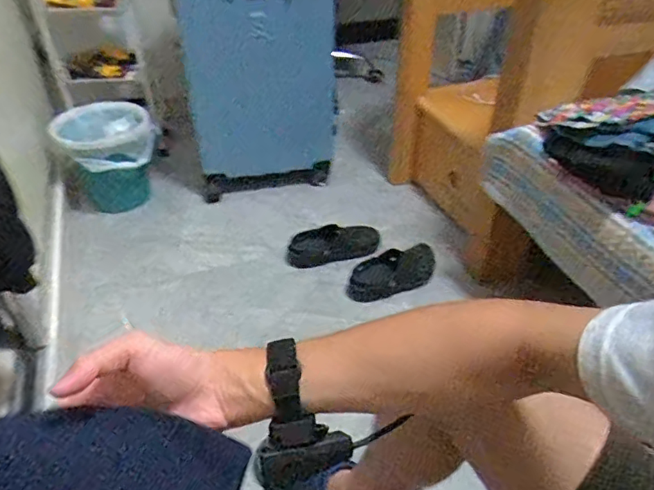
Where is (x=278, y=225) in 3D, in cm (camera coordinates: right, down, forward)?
(-13.4, -5.3, 148.7)

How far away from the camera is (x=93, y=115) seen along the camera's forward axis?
156.4 cm

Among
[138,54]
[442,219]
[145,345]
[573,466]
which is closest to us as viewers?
[145,345]

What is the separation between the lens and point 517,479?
502 mm

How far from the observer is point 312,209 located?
4.986 ft

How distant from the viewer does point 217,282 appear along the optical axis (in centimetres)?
132.8

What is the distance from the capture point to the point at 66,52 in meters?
1.62

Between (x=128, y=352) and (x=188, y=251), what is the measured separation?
103.6 cm

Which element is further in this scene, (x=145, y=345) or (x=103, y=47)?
(x=103, y=47)

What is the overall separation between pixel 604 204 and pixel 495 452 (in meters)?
0.56

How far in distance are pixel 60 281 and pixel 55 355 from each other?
0.20 m

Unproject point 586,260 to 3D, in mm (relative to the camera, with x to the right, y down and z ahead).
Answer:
(444, 27, 912)

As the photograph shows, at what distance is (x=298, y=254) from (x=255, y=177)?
47.3cm

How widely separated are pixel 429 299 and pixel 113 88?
1.19 metres

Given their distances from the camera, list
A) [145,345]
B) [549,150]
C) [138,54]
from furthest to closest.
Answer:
[138,54], [549,150], [145,345]

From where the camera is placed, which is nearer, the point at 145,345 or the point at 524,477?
the point at 145,345

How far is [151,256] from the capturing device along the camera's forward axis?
138.8 centimetres

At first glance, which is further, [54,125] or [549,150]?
[54,125]

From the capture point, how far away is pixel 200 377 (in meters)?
0.40

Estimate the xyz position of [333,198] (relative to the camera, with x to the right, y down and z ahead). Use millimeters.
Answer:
(19, -132, 1536)

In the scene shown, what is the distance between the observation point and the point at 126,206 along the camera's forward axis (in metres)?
1.65

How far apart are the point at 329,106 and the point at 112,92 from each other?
2.304 ft

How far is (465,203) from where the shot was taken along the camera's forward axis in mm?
1568
